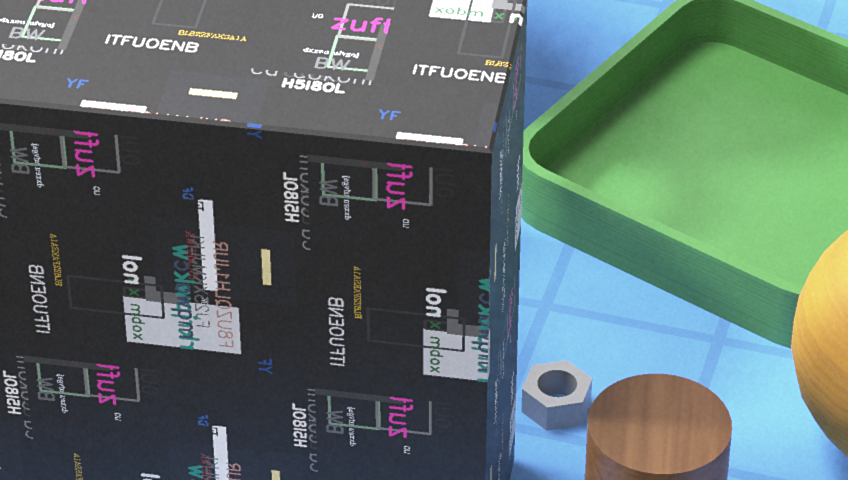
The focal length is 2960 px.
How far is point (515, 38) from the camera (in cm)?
64.3
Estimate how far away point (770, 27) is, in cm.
86.1
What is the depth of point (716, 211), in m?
0.817
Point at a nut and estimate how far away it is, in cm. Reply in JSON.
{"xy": [556, 383], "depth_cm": 76.3}
